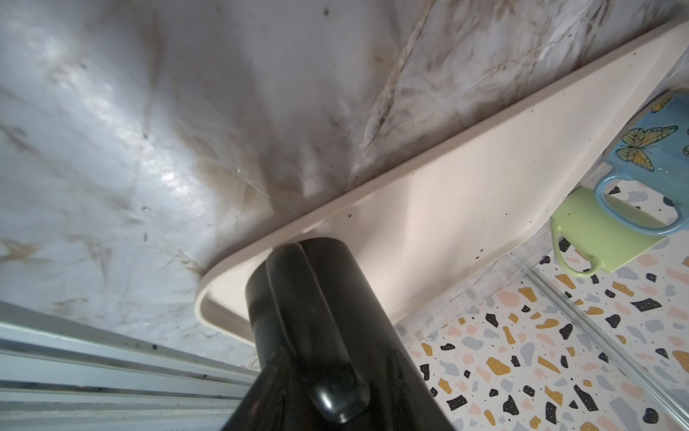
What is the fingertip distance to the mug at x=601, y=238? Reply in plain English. The mug at x=601, y=238 sits 42.8 centimeters from the gripper's fingertips.
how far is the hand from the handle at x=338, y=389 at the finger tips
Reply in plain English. The straight-line distance between the gripper tips and the handle at x=338, y=389 is 1.8 centimeters.
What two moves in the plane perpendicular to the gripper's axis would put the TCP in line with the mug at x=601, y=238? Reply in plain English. Aligning the claw with the mug at x=601, y=238 in the gripper's frame takes 35.9 centimeters right and 7.3 centimeters down.
